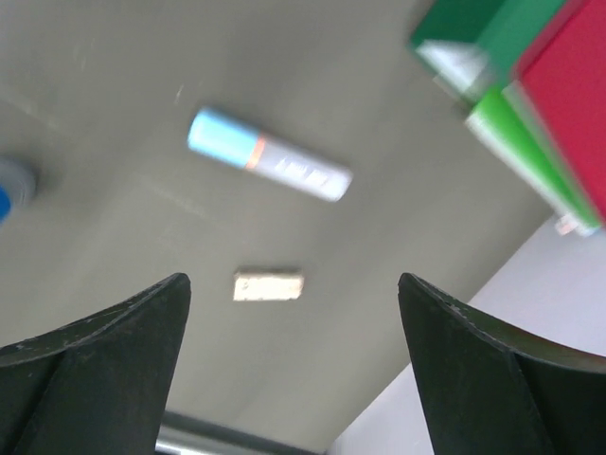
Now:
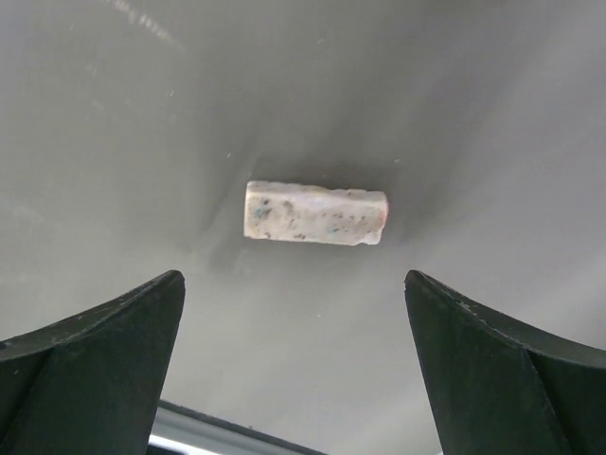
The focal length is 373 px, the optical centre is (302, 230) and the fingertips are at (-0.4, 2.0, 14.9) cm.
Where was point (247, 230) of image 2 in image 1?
[235, 297]
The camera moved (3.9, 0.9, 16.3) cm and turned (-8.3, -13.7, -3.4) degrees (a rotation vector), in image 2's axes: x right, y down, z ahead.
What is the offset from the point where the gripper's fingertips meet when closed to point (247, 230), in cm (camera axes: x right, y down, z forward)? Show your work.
Match in image 1: (235, 297)
Lens distortion: small
With the camera's turn undone = (235, 297) rotated by (8.3, 13.7, 3.4) degrees = (323, 240)
Disparity in x = 323 - 247 = 76 px
Pixels from centre = 323 - 302 = 21 px
Depth = (focal length · move right - pixels from centre · move ahead) / disparity = (373 · 3.9 - 21 · 16.3) / 76 = (1454.7 - 342.3) / 76 = 1112.4 / 76 = 14.6 cm
Right of the camera = (x - centre x) · depth / focal length = (247 - 302) · 14.6 / 373 = -2.2 cm
Down from the camera = (y - centre y) · depth / focal length = (230 - 230) · 14.6 / 373 = 0.0 cm
Offset = (right, down, depth) - fingertips = (-2.2, 0.0, 14.6) - (-0.4, 2.0, 14.9) = (-1.8, -2.0, -0.3) cm
Would the fingertips close on that exact spot? maybe
